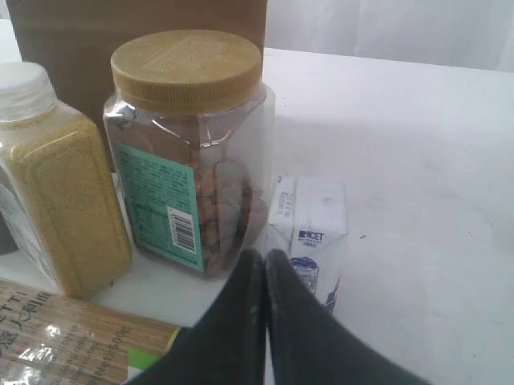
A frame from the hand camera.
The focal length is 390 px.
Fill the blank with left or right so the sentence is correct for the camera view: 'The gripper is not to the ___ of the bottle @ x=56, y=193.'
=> left
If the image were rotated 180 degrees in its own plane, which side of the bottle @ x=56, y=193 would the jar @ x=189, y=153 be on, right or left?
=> left
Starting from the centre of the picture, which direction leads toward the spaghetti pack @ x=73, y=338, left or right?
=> left
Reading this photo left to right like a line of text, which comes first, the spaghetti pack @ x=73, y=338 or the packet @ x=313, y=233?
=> the spaghetti pack
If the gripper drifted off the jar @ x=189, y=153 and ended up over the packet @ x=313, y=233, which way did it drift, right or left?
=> right
